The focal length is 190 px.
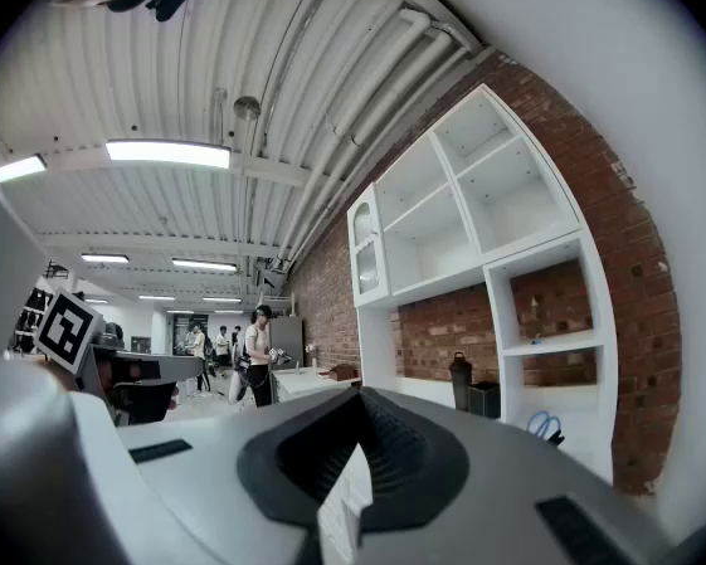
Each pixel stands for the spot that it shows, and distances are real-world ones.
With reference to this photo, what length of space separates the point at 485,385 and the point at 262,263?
412.3 centimetres

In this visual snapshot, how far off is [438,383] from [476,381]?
0.176 meters

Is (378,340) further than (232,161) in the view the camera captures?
No

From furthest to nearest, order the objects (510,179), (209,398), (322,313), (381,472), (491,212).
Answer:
(209,398) > (322,313) > (491,212) > (510,179) > (381,472)

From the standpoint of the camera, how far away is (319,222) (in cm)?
225.2

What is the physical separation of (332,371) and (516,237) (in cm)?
154.0

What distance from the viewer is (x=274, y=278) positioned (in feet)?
12.752

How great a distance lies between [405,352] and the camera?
109.4 cm

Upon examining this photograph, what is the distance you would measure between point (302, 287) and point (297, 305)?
39.0 centimetres

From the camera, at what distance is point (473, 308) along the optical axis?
763 mm

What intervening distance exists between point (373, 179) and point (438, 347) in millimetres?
1460

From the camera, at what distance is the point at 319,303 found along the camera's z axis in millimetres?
2424

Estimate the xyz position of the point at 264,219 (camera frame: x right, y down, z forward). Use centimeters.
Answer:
(-134.3, -97.1, 272.1)

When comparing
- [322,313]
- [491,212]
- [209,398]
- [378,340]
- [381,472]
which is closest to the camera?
[381,472]

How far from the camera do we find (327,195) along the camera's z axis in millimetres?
1858

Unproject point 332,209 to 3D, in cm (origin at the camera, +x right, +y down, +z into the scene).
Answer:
(-24.5, -88.6, 223.9)

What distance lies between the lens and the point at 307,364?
261.9cm

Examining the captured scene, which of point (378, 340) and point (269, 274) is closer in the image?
point (378, 340)

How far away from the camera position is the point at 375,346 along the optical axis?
1.024 meters

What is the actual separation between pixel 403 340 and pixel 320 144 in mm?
1932

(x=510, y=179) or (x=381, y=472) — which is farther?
(x=510, y=179)

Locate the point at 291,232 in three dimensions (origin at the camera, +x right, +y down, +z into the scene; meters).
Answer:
(-0.805, -0.663, 2.407)

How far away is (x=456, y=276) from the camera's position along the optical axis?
0.582m
